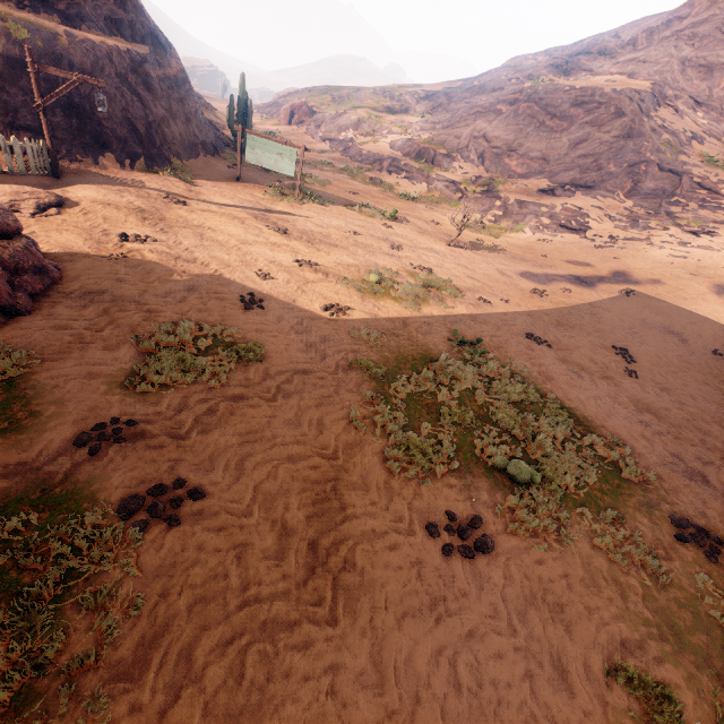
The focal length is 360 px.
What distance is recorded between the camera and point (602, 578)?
4.65 meters

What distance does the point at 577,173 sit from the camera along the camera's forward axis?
25953 millimetres

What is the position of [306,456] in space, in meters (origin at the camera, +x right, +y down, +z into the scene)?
(-0.77, 1.30, 4.99)

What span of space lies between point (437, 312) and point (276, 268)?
4.59 metres

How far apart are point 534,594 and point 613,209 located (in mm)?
25648

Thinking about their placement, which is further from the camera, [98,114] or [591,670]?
[98,114]

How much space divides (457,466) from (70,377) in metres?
5.67

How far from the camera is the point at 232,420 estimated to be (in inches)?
203

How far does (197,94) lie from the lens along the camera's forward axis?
34.2 meters

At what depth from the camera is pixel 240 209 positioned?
43.9 feet

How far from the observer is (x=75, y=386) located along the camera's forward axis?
4926mm

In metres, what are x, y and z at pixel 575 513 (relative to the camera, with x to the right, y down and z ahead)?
(3.22, 2.28, 5.46)

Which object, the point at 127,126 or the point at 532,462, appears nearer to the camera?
the point at 532,462

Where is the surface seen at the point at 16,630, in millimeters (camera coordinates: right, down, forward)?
(-2711, 2108, 2840)

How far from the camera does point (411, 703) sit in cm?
316

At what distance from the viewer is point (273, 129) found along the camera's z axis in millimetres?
40281

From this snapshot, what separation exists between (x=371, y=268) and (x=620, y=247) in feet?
50.1

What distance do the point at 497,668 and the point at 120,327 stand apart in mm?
7046

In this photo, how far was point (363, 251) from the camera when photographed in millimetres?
13094

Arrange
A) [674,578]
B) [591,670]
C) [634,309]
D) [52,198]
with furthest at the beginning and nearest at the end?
[634,309] → [52,198] → [674,578] → [591,670]

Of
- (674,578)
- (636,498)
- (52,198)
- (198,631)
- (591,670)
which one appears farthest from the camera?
(52,198)

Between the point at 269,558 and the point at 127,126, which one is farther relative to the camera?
the point at 127,126

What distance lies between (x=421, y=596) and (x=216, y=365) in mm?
4407
